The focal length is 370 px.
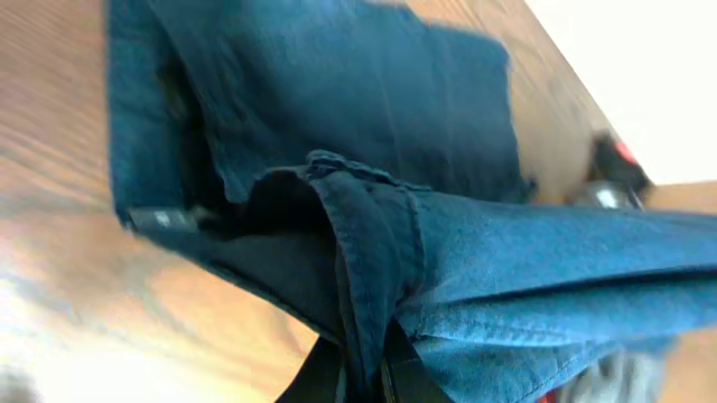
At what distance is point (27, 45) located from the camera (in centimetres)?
21.1

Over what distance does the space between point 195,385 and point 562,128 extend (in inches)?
25.75

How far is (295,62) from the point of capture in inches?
12.43

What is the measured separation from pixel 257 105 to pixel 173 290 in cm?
15.3

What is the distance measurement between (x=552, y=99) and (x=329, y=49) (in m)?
0.45

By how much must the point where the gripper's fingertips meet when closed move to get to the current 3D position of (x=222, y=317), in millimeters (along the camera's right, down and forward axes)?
(-102, 52, 173)

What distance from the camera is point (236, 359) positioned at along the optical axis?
273 mm

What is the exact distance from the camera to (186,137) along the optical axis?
258 mm

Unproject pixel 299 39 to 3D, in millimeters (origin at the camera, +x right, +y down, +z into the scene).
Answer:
(-54, -144, 319)

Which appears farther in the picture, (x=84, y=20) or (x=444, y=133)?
(x=444, y=133)

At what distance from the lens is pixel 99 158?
8.99 inches

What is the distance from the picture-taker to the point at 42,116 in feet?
0.70

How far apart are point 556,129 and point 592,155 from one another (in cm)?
14.9

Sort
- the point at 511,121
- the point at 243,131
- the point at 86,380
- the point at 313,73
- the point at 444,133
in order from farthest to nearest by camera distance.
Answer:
the point at 511,121 → the point at 444,133 → the point at 313,73 → the point at 243,131 → the point at 86,380

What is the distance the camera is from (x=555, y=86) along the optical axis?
0.62 meters

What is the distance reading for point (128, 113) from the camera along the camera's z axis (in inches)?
9.38

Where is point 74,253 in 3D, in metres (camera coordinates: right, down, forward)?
(-0.174, 0.031, 0.218)

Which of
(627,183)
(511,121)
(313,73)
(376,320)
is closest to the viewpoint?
(376,320)

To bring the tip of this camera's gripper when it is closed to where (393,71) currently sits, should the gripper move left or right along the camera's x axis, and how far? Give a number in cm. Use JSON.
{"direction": "right", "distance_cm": 3.7}

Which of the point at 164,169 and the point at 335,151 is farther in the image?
the point at 335,151

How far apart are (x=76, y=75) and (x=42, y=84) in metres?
0.02

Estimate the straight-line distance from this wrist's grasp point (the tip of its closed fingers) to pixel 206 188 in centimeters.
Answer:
20.5

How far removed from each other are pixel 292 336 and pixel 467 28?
0.43 metres

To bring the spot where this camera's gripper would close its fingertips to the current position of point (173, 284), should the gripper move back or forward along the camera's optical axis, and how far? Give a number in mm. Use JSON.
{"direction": "forward", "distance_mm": 155}

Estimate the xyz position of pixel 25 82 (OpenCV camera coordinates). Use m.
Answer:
(-0.195, -0.070, 0.209)

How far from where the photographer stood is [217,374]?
10.40 inches

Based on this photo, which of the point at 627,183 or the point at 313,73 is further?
the point at 627,183
